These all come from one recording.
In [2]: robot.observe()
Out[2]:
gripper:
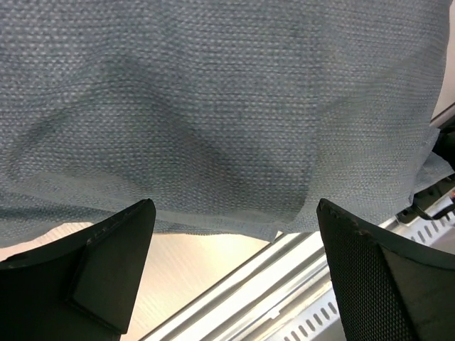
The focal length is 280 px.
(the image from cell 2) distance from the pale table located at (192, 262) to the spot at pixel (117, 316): 20 centimeters
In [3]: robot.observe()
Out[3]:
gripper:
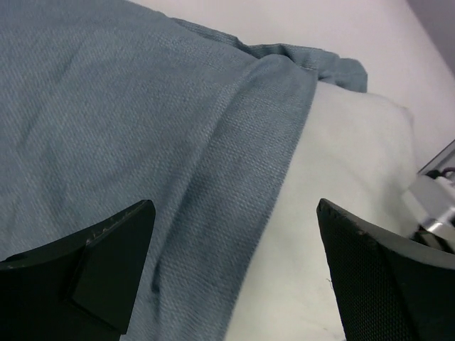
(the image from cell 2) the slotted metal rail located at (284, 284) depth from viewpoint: 32 centimeters
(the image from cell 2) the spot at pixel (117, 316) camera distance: 11 centimeters
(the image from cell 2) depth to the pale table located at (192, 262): 30 centimeters
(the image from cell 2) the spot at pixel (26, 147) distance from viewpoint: 13 centimeters
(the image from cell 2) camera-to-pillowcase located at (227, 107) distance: 13 centimeters
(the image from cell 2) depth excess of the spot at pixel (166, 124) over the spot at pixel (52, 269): 6 centimeters
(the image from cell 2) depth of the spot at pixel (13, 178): 15 centimeters
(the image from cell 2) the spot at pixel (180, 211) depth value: 18 centimeters
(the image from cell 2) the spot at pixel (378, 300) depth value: 9 centimeters
